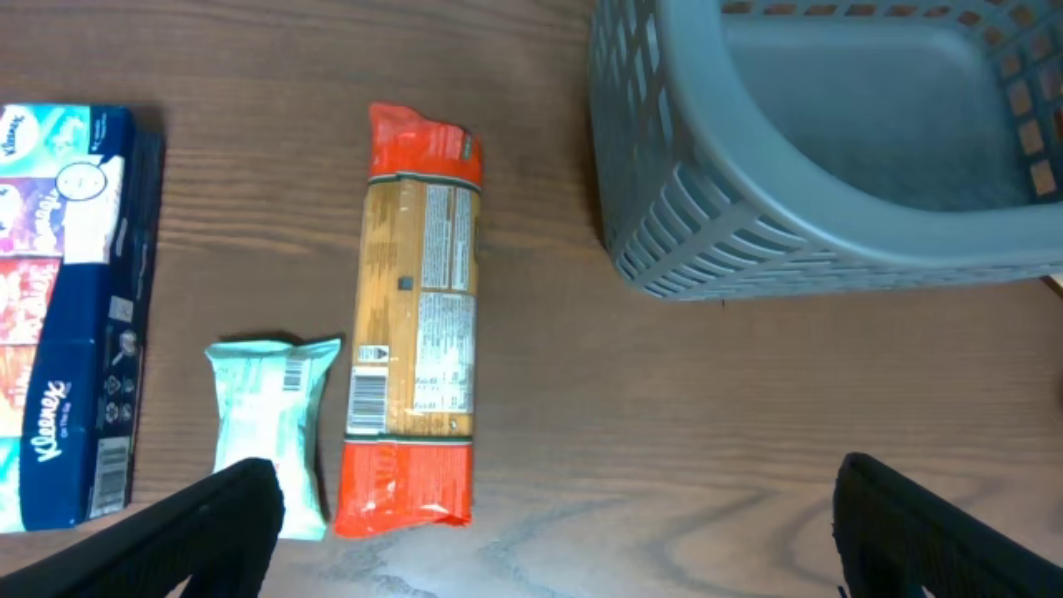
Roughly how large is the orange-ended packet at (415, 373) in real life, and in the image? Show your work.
True size ≈ 27.5 cm
Edge pixels: (403, 526), (437, 124)
Size in the image = sqrt((437 - 403)^2 + (526 - 124)^2) = 403 px
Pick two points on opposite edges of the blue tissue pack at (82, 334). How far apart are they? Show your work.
True size ≈ 25.9 cm
Edge pixels: (82, 105), (82, 520)
Size in the image = 520 - 105 = 415 px
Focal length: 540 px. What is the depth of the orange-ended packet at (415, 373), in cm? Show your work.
Distance from the camera = focal length * true size / size in the image = 540 * 27.5 / 403 = 36.8 cm
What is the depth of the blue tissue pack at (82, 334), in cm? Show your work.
Distance from the camera = focal length * true size / size in the image = 540 * 25.9 / 415 = 33.7 cm
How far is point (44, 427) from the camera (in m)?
0.307
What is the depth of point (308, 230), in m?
0.401
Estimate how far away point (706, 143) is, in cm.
14.4
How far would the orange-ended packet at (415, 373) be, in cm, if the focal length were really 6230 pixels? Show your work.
Distance from the camera = focal length * true size / size in the image = 6230 * 27.5 / 403 = 425.1 cm
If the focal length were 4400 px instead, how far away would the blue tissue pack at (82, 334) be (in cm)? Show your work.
Distance from the camera = focal length * true size / size in the image = 4400 * 25.9 / 415 = 274.6 cm
